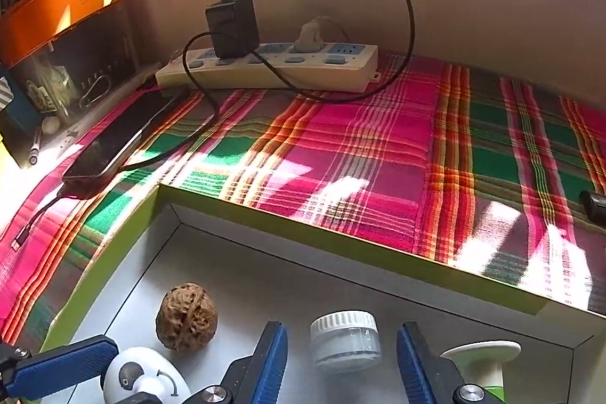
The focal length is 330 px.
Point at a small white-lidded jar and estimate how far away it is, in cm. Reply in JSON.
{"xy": [345, 339], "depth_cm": 11.8}
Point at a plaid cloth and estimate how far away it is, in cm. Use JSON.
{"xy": [467, 169], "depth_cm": 21.2}
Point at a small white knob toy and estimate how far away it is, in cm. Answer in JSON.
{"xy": [138, 369], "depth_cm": 11.2}
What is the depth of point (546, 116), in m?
0.260
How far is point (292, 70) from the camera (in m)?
0.272
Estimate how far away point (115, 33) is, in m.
0.326
